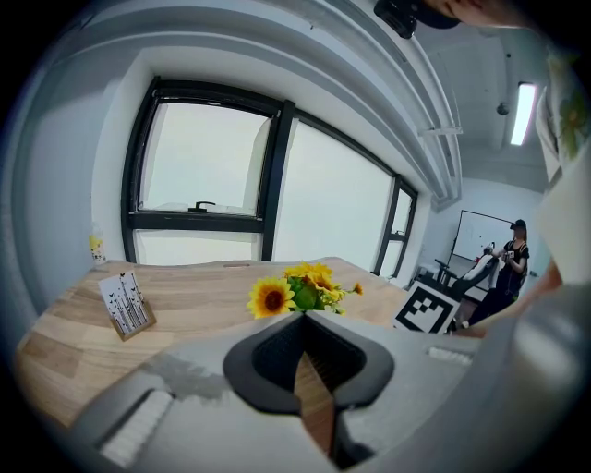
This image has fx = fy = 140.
Between the spot at (x=328, y=194) and the spot at (x=302, y=267), what's closest to the camera?
The spot at (x=302, y=267).
how far away is the spot at (x=289, y=230) from the spot at (x=217, y=178)
About 63.0 centimeters.
please estimate depth for the spot at (x=306, y=236)
About 117.6 centimeters.
Give me the depth of the spot at (x=217, y=178).
About 77.1 centimeters.
Is the spot at (x=333, y=200) more than 62 centimeters from where the picture was taken?
Yes.
